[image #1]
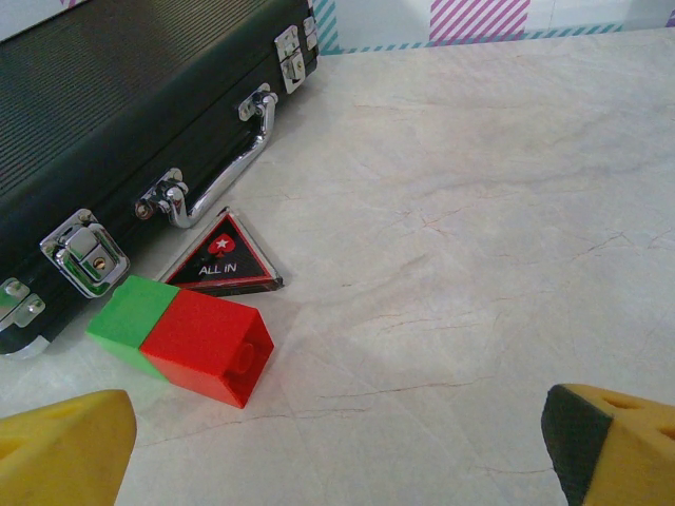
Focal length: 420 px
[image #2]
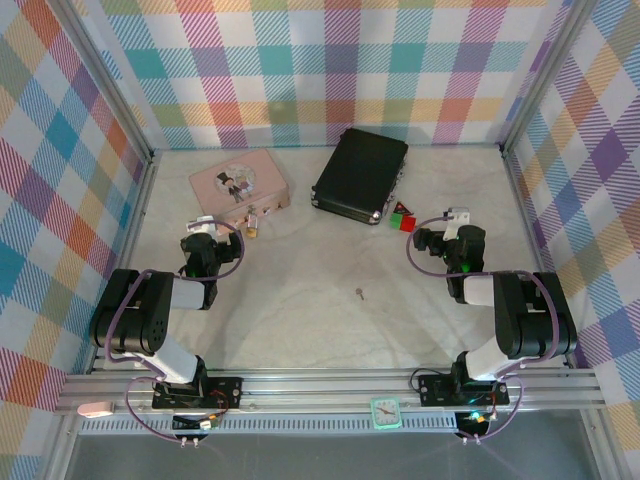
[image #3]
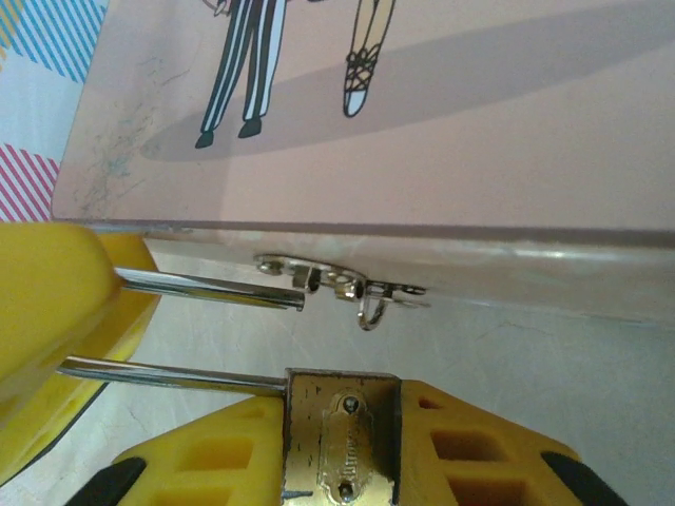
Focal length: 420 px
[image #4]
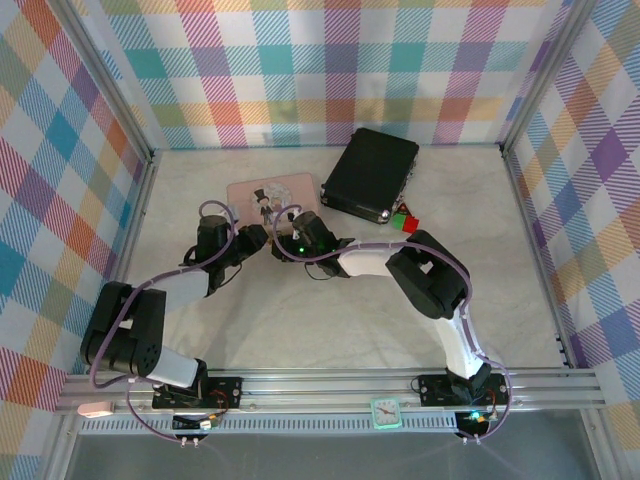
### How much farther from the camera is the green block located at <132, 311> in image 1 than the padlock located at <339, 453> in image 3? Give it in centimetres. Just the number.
10

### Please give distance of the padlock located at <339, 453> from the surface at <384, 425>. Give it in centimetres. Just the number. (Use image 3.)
1

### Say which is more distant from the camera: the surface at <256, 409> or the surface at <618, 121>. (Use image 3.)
surface at <256, 409>

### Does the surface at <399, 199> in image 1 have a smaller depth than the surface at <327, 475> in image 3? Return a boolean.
false

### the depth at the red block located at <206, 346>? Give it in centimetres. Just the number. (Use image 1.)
16

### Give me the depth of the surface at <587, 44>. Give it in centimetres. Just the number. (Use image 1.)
34

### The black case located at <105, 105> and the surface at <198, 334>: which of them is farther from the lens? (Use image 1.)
black case located at <105, 105>

